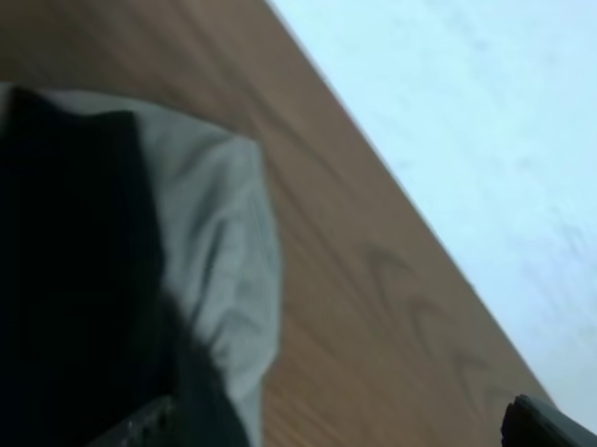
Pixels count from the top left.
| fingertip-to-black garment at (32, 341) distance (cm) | 14.8 |
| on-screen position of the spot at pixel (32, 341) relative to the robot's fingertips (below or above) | above |
